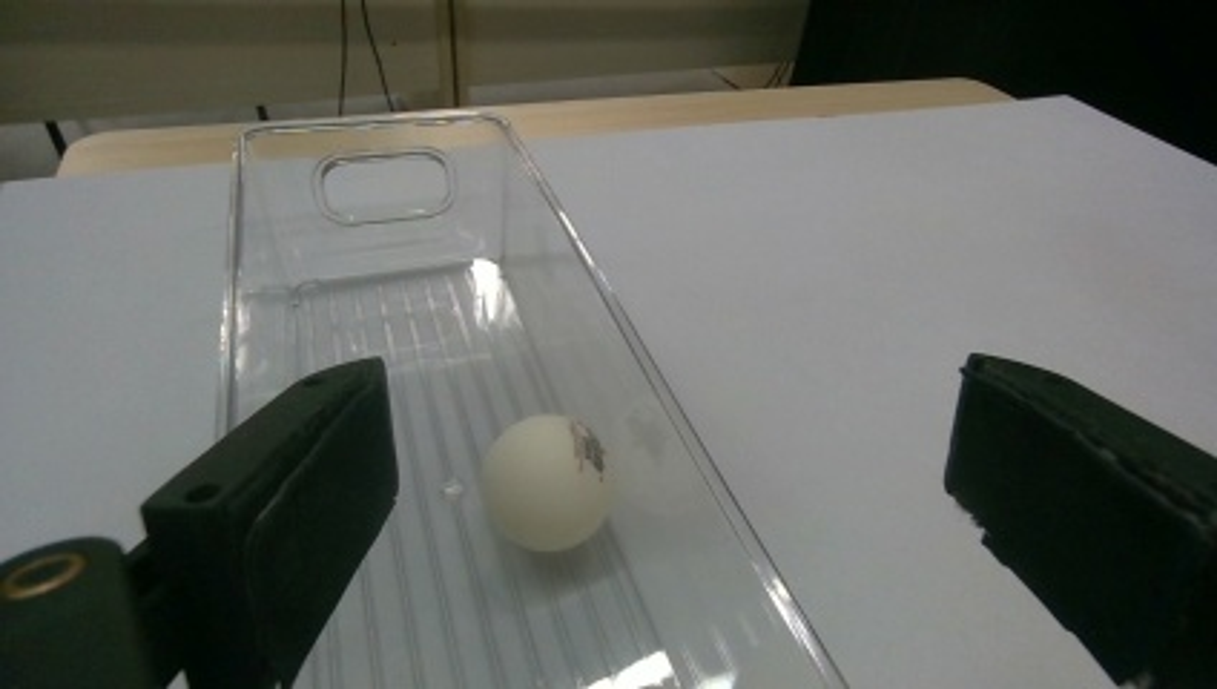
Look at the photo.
Query: Determine the physical width of the ping-pong ball at pixel column 546, row 486. (Unit: cm) Round it.
Result: About 4 centimetres across.
